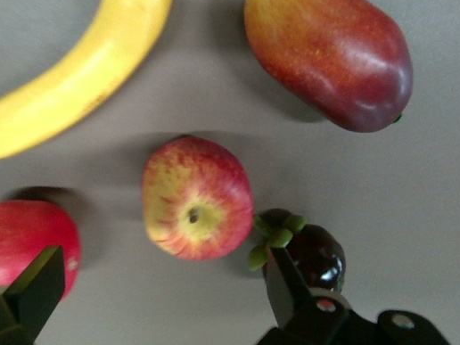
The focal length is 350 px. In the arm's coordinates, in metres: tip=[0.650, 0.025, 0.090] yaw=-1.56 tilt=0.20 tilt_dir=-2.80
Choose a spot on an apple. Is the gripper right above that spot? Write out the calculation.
Apple: at (197, 198)
Spot straight below the gripper: (165, 229)
Gap right in the image ≈ 0.018 m
Gap up in the image ≈ 0.017 m
Image right, in the arm's axes = (cos(yaw), sin(yaw)) = (cos(-1.56), sin(-1.56)) = (0.011, -1.000)
Image up, in the arm's axes = (-sin(yaw), cos(yaw)) = (1.000, 0.011)
Move = gap right × image right + gap up × image up = 0.018 × (0.011, -1.000) + 0.017 × (1.000, 0.011) = (0.017, -0.018) m
Goal = tip + move = (0.650, 0.025) + (0.017, -0.018) = (0.667, 0.007) m
Distance to move = √(0.017² + (-0.018)²) = 0.025 m
Lined up (within 0.02 m)? 0.025 ≥ 0.02, so no
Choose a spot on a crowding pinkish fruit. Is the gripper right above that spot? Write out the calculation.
Crowding pinkish fruit: at (6, 246)
Spot straight below the gripper: (165, 229)
Gap right in the image ≈ -0.091 m
Gap up in the image ≈ -0.009 m
Image right, in the arm's axes = (cos(yaw), sin(yaw)) = (cos(-1.56), sin(-1.56)) = (0.011, -1.000)
Image up, in the arm's axes = (-sin(yaw), cos(yaw)) = (1.000, 0.011)
Move = gap right × image right + gap up × image up = -0.091 × (0.011, -1.000) + (-0.009) × (1.000, 0.011) = (-0.010, 0.091) m
Goal = tip + move = (0.650, 0.025) + (-0.010, 0.091) = (0.640, 0.116) m
Distance to move = √((-0.010)² + 0.091²) = 0.092 m
Lined up (within 0.02 m)? 0.092 ≥ 0.02, so no
